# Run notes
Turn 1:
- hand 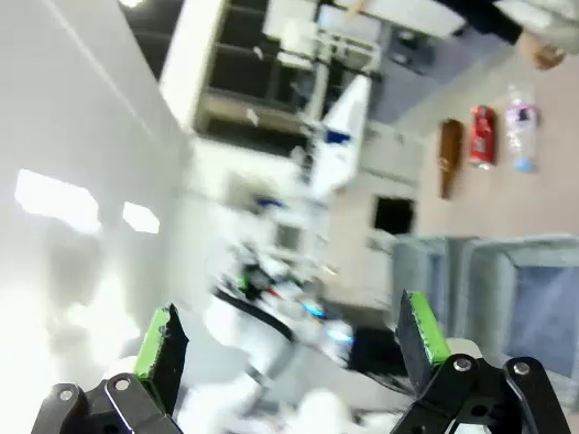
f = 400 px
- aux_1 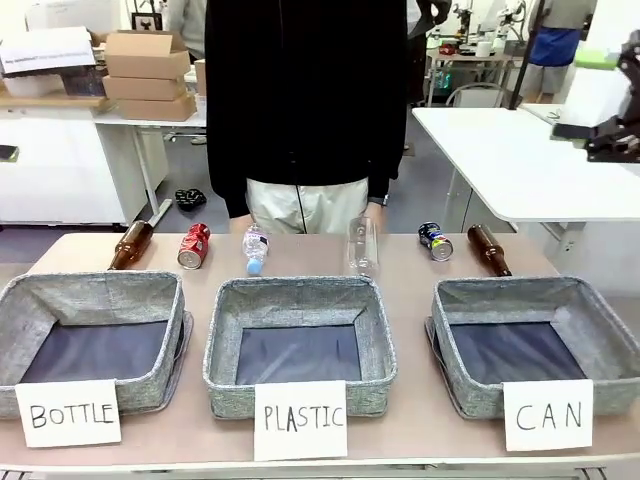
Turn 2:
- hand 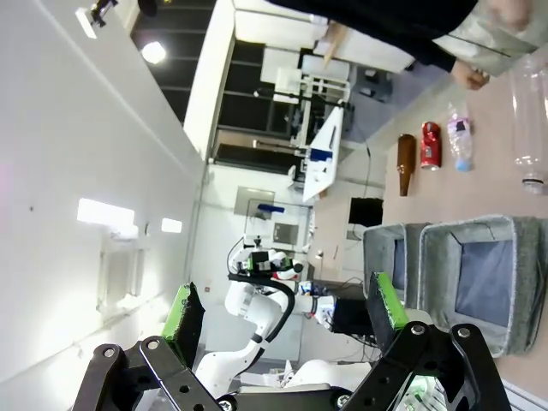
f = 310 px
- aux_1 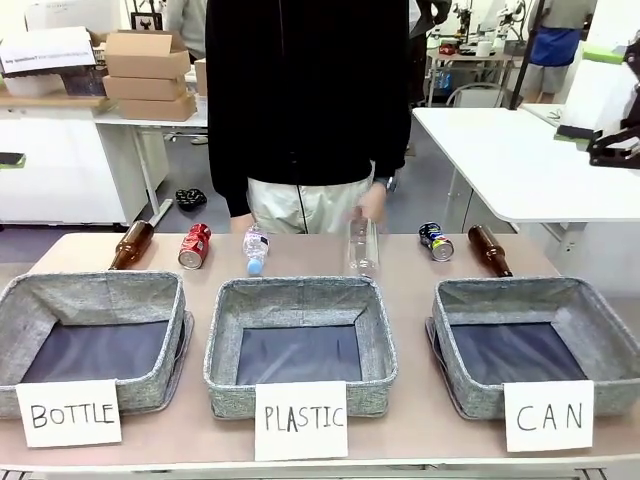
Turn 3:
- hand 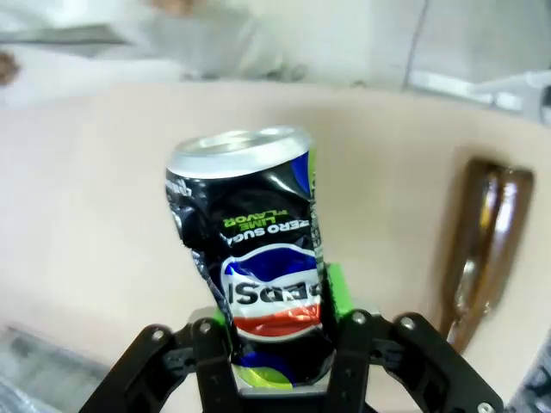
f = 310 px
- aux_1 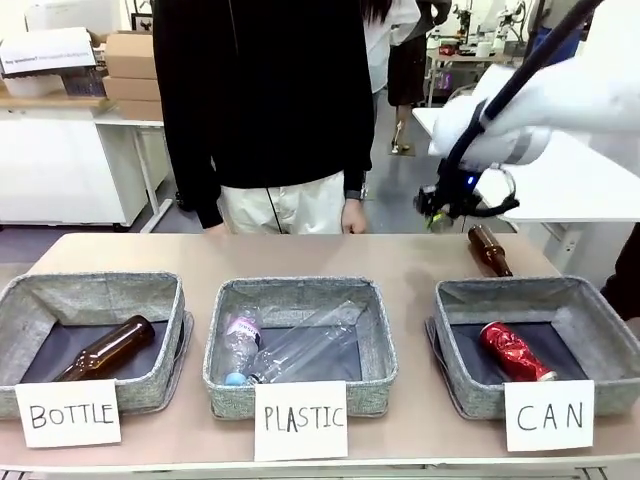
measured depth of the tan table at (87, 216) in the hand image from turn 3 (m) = 0.27
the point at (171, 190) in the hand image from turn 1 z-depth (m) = 5.14
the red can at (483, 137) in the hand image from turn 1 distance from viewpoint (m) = 0.75
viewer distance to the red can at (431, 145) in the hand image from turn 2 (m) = 0.75
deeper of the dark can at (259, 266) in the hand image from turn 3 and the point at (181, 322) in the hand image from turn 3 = point at (181, 322) in the hand image from turn 3
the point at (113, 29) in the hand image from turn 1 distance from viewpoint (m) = 2.61
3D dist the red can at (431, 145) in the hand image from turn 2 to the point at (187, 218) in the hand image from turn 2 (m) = 4.59
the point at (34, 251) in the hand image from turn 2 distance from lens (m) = 1.42
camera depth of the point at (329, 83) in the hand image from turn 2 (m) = 4.36
